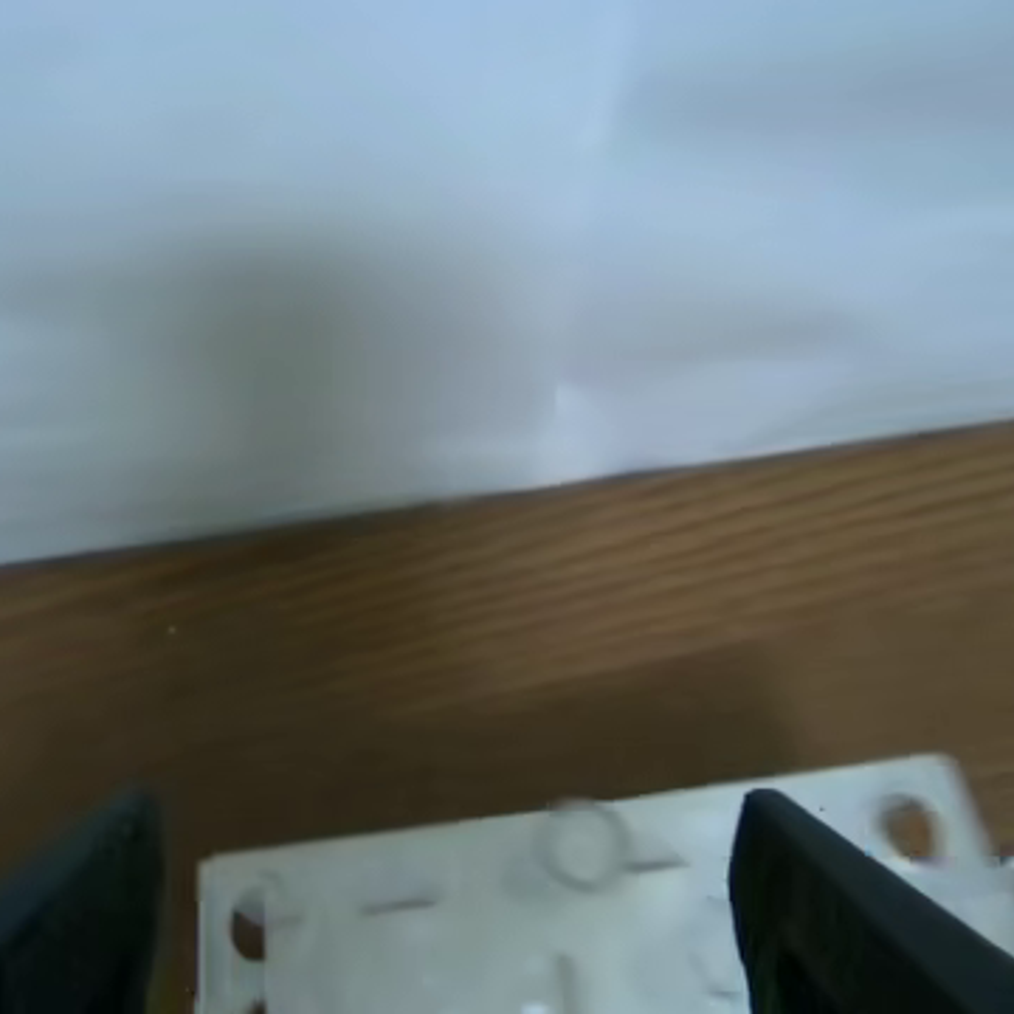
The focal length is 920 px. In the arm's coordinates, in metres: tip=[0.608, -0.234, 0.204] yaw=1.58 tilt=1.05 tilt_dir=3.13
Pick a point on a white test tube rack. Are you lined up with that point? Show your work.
White test tube rack: pixel (401, 908)
Where the gripper would land if lowered vertically: (443, 980)
Offset right in the picture ≈ -0.010 m
Offset up in the picture ≈ 0.014 m
Picture right, in the arm's axes = (cos(yaw), sin(yaw)) = (cos(1.58), sin(1.58)) = (-0.009, 1.000)
Picture up, in the arm's axes = (-sin(yaw), cos(yaw)) = (-1.000, -0.009)
Move = offset right × picture right + offset up × picture up = -0.010 × (-0.009, 1.000) + 0.014 × (-1.000, -0.009) = (-0.014, -0.010) m
New position = tip + move = (0.608, -0.234) + (-0.014, -0.010) = (0.594, -0.244) m
Distance to move = √((-0.014)² + (-0.010)²) = 0.017 m
Lined up (within 0.02 m)? 0.017 < 0.02, so yes
